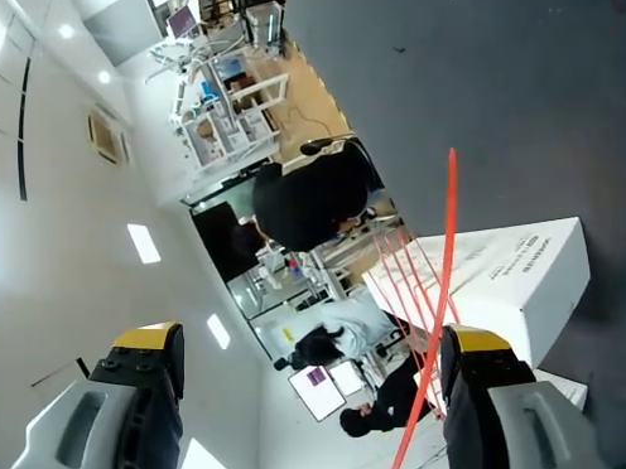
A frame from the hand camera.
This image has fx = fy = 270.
What's the camera's distance to point (197, 93)?

Around 3.83m.

What's the camera's distance to point (331, 441)?

Around 2.56m.

What's the camera's distance to point (197, 138)?

Around 4.16m.

What's the camera's distance to point (120, 265)?

Around 2.40m.

